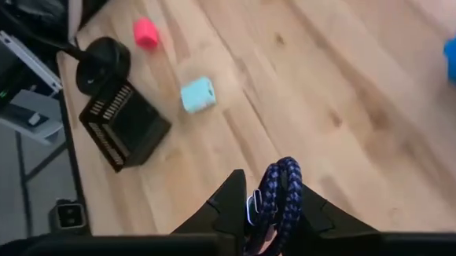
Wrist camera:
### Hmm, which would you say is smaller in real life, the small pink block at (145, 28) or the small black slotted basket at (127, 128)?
the small pink block

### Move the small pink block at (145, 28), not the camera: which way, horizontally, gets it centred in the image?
right

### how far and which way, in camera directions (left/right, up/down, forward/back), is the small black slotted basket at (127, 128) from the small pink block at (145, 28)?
left by 1.3 inches, down by 6.9 inches, forward by 0.4 inches

